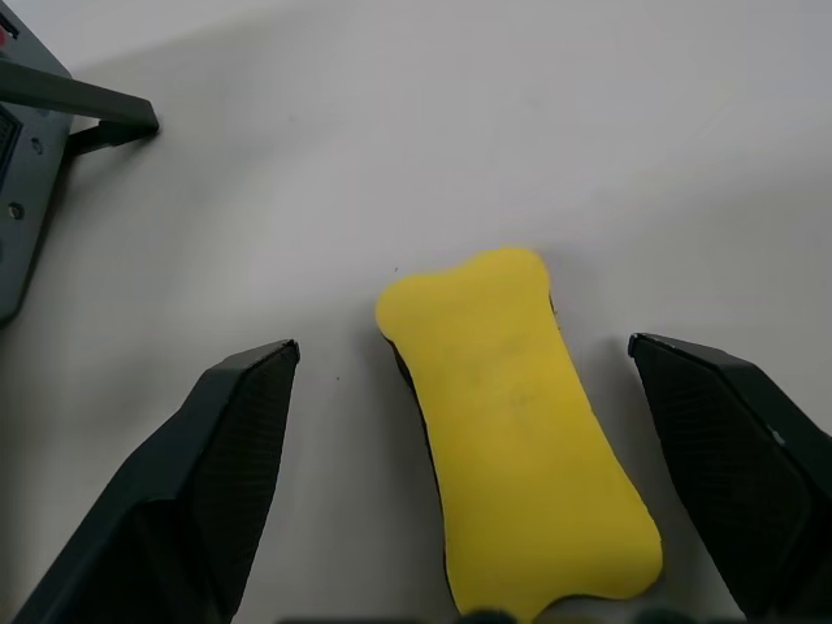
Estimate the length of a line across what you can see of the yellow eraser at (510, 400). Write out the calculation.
Physical size ≈ 6.5 cm
Edge pixels: (471, 258), (564, 596)
Apparent size = sqrt((564 - 471)^2 + (596 - 258)^2) = 351 px
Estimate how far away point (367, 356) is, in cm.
12.0
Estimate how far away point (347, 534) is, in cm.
10.0
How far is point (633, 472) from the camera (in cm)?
10.2
